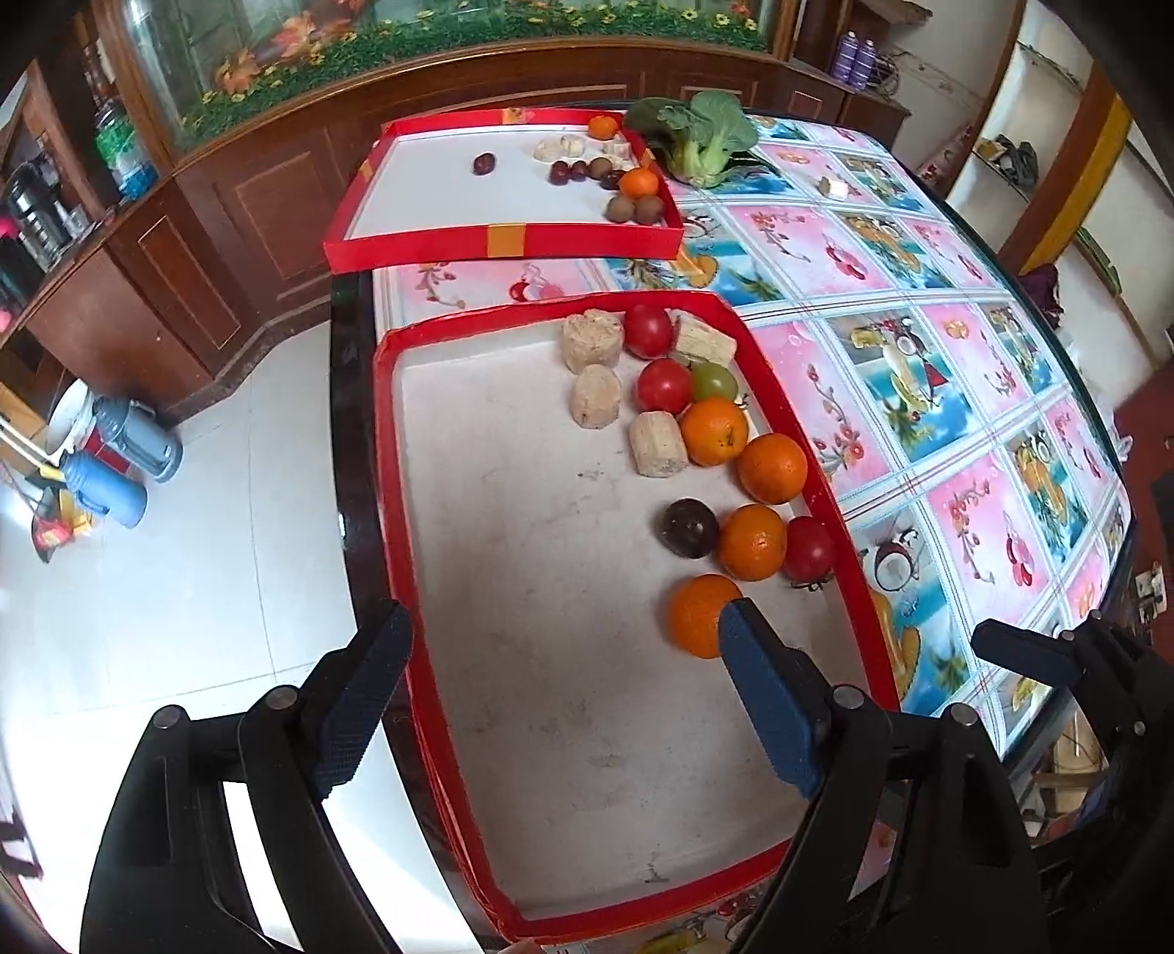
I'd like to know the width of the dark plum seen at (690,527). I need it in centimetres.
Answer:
2.9 centimetres.
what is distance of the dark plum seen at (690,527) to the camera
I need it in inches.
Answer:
7.6 inches.
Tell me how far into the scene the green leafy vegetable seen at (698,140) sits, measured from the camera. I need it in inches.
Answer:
12.1 inches.
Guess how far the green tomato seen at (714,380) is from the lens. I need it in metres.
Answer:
0.229 metres.
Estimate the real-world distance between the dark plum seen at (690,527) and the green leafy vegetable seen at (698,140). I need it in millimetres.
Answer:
351 millimetres.
